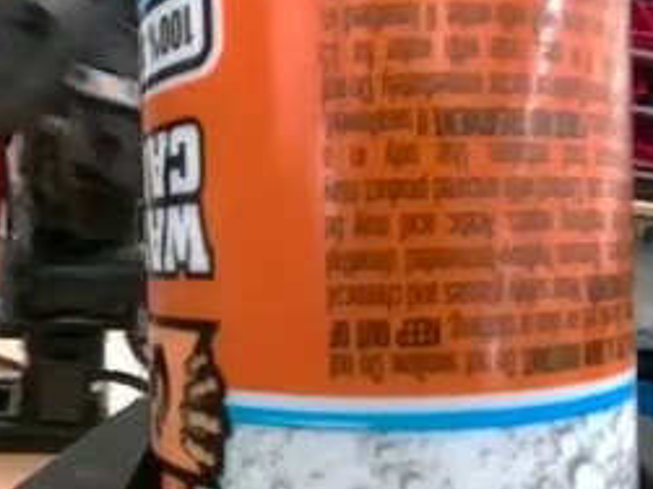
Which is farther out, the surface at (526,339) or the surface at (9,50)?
The surface at (9,50)

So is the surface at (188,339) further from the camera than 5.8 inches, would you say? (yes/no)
No

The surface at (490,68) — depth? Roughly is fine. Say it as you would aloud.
Three inches

